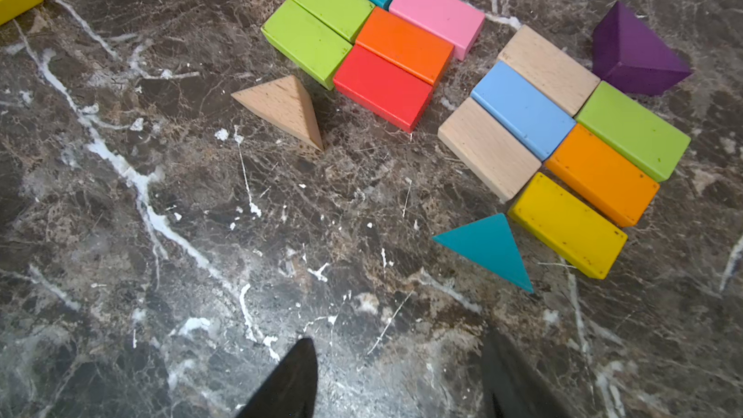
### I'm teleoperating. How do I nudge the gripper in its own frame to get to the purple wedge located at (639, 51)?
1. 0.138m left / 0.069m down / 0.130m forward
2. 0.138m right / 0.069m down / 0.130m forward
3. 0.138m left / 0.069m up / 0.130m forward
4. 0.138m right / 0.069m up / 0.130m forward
4

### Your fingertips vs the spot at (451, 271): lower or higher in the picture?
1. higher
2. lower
2

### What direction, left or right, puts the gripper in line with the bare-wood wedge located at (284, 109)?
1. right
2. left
2

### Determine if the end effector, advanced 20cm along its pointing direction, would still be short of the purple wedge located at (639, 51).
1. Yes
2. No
2

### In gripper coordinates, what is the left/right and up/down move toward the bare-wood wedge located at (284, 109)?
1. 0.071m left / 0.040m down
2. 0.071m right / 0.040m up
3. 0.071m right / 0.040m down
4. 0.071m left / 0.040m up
4

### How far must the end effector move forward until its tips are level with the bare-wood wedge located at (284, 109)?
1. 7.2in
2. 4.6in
2

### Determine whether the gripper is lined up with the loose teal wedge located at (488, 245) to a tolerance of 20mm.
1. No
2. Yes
1

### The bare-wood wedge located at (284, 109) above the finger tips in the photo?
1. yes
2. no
1

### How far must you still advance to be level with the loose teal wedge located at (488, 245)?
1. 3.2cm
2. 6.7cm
2

